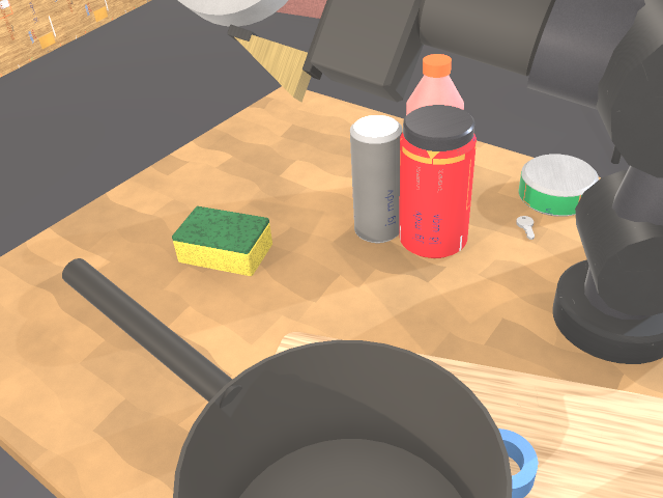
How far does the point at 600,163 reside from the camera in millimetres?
2270

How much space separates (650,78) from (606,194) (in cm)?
25.4

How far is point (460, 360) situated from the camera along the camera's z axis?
605mm

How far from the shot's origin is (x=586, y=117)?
2.510 m

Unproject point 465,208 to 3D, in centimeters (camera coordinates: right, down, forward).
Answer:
(13.7, -4.2, 68.1)

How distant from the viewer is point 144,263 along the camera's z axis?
0.738 metres

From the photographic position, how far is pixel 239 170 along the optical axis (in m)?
0.872

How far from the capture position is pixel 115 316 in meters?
0.489

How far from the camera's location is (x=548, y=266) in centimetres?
69.5

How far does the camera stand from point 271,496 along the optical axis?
50.7 cm

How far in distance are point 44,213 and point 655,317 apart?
81.87 inches

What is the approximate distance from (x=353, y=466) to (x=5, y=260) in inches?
18.79

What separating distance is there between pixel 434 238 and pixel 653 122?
35.5cm

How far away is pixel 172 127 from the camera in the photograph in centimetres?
264.5

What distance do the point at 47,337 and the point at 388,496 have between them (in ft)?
1.223

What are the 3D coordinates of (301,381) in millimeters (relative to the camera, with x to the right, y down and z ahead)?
(-22, 97, 492)

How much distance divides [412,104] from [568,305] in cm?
27.2

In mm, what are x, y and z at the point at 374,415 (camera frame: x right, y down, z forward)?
(33, 129, 519)
